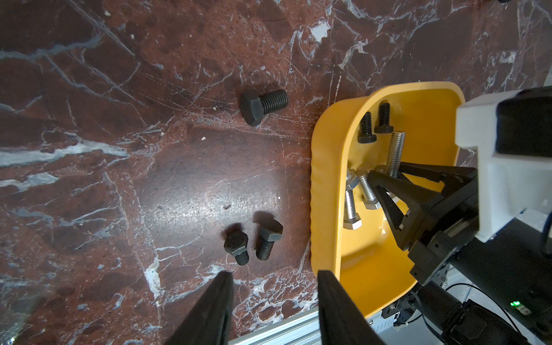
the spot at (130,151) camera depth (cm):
14.8
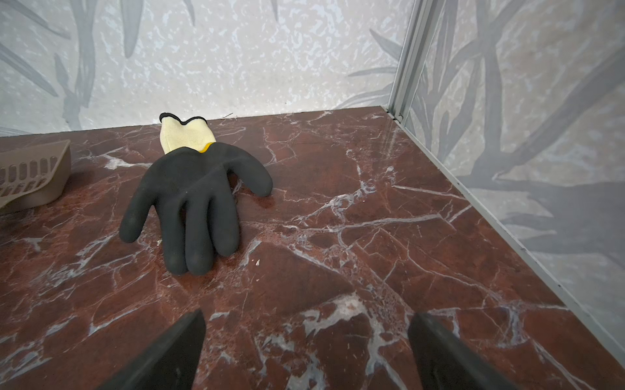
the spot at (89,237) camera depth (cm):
22.1
